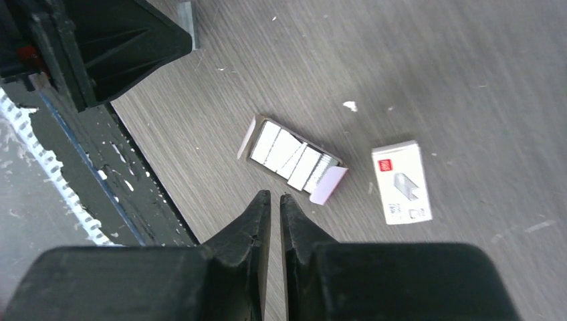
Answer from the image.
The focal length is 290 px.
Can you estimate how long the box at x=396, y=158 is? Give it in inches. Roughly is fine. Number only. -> 2
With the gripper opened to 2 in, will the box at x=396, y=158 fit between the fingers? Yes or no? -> Yes.
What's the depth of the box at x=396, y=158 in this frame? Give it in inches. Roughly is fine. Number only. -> 8
